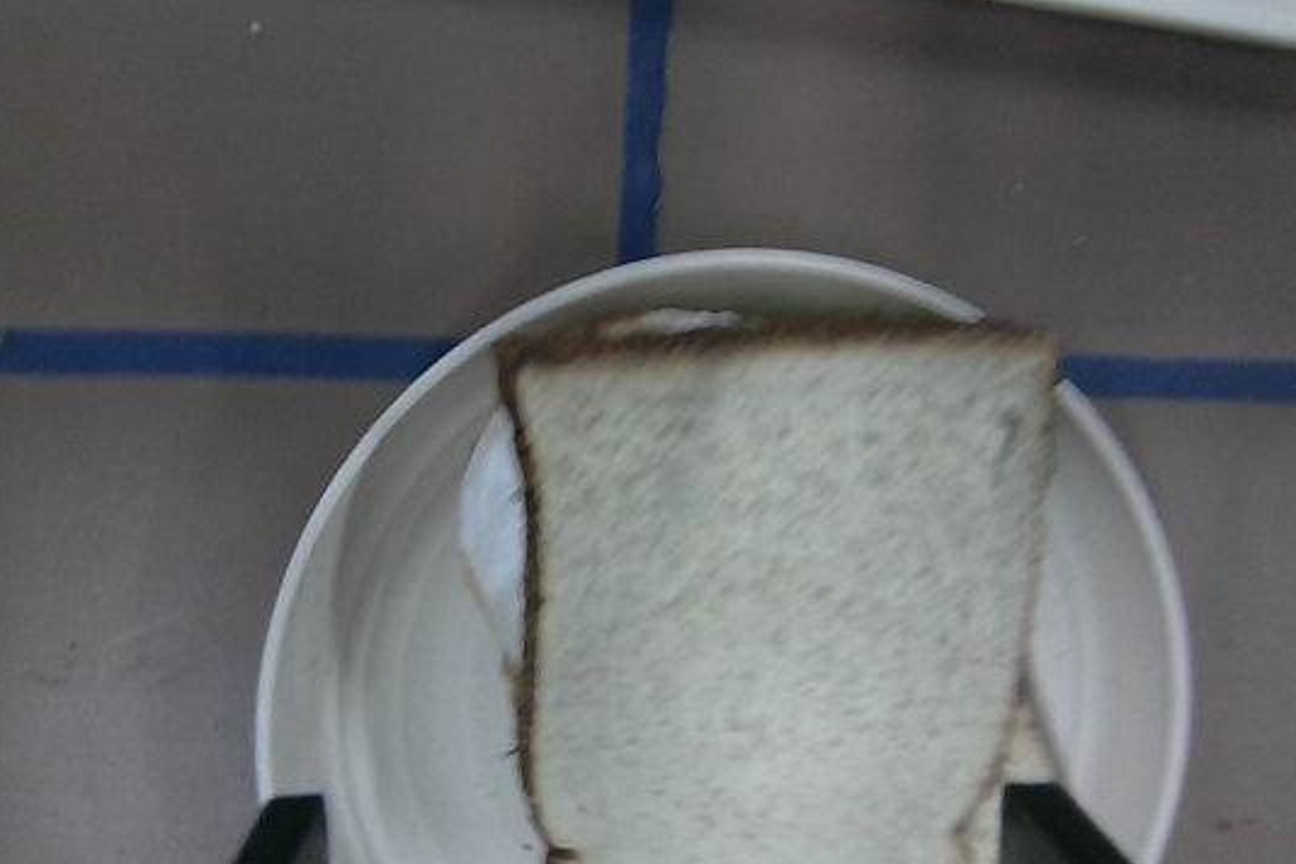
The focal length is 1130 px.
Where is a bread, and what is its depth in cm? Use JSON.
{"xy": [787, 515], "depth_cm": 21.0}
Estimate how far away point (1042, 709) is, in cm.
26.1
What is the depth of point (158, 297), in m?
0.24
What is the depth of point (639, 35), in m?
0.25
